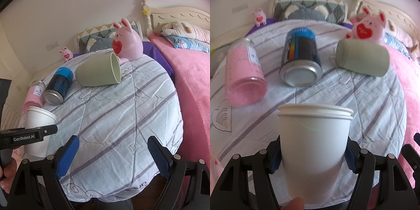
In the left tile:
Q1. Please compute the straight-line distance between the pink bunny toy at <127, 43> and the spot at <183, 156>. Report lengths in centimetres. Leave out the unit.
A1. 55.1

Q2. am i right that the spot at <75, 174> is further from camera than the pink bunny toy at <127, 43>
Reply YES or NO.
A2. NO

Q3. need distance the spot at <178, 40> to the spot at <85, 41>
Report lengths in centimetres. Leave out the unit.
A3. 91.7

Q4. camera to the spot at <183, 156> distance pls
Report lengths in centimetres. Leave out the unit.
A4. 33.3

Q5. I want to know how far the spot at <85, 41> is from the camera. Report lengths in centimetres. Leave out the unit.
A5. 89.6

